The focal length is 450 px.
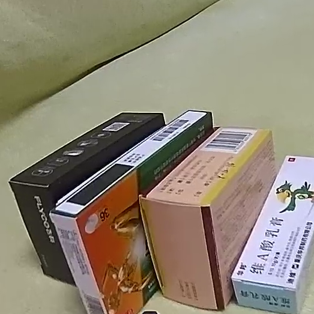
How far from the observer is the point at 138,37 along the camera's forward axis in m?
0.69

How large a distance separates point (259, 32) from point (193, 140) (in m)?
0.36

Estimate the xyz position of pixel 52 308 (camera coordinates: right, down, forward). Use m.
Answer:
(-0.075, 0.101, 0.294)

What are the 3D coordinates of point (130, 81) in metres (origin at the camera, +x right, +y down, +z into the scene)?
(-0.036, -0.100, 0.589)

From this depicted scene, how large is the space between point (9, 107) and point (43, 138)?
0.10 m

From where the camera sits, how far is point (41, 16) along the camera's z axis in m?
0.57

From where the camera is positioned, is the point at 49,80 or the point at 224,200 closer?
the point at 224,200

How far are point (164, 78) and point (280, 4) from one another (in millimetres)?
273

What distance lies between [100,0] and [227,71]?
0.753 feet

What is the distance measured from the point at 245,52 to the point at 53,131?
25.9 centimetres

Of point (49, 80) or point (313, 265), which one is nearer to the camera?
point (313, 265)

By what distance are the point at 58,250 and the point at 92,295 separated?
0.06 meters

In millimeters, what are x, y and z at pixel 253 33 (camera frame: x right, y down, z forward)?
(129, -177, 609)

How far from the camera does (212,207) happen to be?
22.9 cm

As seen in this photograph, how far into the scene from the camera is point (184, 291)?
26.1 cm

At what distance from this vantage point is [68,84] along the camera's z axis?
0.66 m

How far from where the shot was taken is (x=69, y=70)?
64.2 centimetres

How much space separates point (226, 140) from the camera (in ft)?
0.97

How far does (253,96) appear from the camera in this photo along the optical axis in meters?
0.46

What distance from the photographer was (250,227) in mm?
270
